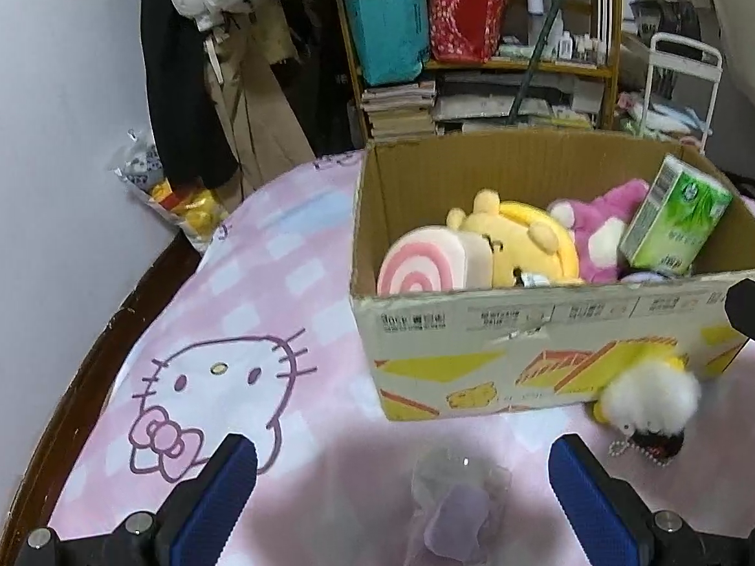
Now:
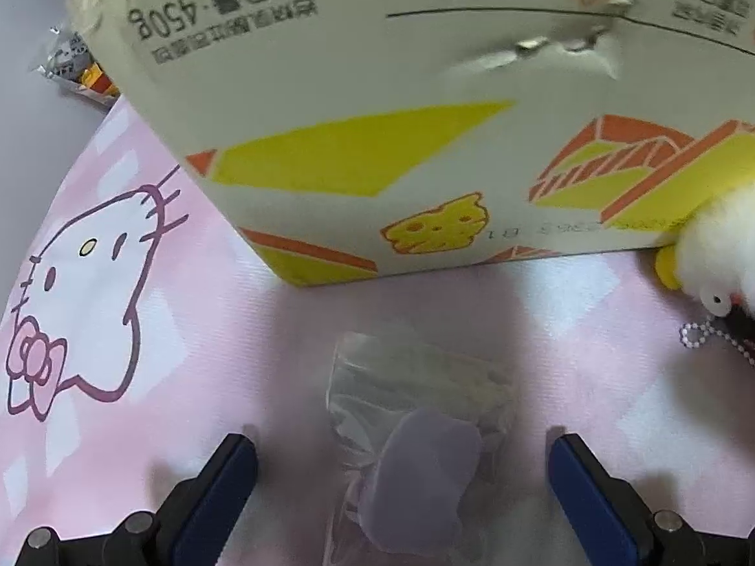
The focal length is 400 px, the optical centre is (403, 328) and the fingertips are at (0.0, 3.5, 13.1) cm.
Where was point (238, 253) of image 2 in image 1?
[356, 398]
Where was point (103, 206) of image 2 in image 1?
[231, 341]
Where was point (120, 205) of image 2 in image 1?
[249, 344]
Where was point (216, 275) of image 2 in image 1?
[340, 409]
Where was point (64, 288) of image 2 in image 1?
[196, 393]
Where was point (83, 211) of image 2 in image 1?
[209, 338]
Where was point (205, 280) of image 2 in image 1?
[333, 411]
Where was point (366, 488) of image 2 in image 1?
[429, 524]
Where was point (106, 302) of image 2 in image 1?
[245, 412]
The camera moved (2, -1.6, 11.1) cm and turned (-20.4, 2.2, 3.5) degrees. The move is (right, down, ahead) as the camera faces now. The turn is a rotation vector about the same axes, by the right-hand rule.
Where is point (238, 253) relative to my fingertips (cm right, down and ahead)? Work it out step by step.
In image 1: (356, 398)
Lens distortion: too large to triangulate
Estimated depth ≈ 13.7 cm
Right of the camera ≈ -6.1 cm
Down from the camera ≈ -2.8 cm
Offset = (right, down, depth) - fingertips = (-6.1, -2.8, 13.7) - (0.0, 3.5, 13.1) = (-6.1, -6.3, 0.6) cm
Would the fingertips close on that exact spot? no
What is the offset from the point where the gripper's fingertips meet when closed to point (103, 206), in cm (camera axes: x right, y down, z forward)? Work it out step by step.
In image 1: (231, 341)
Lens distortion: too large to triangulate
Estimated depth ≈ 17.7 cm
Right of the camera ≈ -17.5 cm
Down from the camera ≈ -7.2 cm
Offset = (right, down, depth) - fingertips = (-17.5, -7.2, 17.7) - (0.0, 3.5, 13.1) = (-17.5, -10.7, 4.6) cm
Would the fingertips close on that exact spot? no
